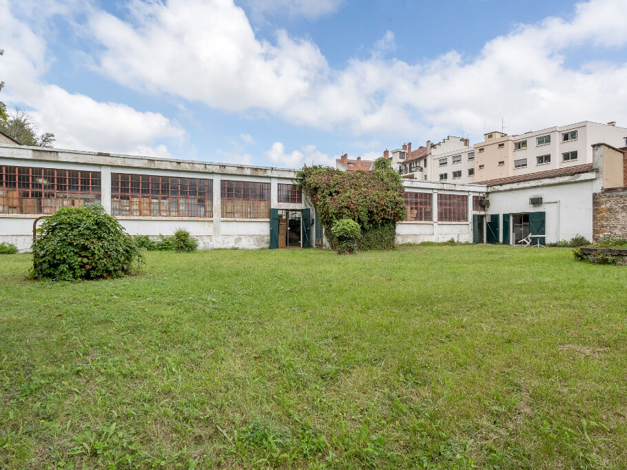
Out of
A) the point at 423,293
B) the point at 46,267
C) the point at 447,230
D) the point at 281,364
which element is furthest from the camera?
the point at 447,230

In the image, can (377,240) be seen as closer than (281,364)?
No

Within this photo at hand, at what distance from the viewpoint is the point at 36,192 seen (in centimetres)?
1506

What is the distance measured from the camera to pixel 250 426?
92.1 inches

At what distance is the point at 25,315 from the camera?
472 centimetres

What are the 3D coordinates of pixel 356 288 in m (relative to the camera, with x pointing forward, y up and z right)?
(6.47, -1.00, 0.82)

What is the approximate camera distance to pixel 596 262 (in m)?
9.99

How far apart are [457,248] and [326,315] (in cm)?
1531

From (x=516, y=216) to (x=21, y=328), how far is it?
85.6 feet

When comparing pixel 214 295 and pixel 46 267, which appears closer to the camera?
pixel 214 295

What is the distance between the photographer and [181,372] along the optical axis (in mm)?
3090

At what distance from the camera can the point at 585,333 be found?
3784mm

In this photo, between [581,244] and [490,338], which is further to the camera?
[581,244]

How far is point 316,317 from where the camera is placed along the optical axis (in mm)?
4601

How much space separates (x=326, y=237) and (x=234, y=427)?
16.1m

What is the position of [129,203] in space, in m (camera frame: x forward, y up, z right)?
(16.36, 1.47, -8.62)

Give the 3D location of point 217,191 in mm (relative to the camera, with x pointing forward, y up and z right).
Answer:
(17883, 2216, -4920)

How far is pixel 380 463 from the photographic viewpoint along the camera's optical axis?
2.01 metres

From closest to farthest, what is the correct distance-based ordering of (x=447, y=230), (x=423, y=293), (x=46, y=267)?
(x=423, y=293)
(x=46, y=267)
(x=447, y=230)

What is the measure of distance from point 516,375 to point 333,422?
168 cm

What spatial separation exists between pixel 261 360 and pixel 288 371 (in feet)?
1.14

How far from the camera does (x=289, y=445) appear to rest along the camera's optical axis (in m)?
2.17

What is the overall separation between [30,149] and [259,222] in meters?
10.2
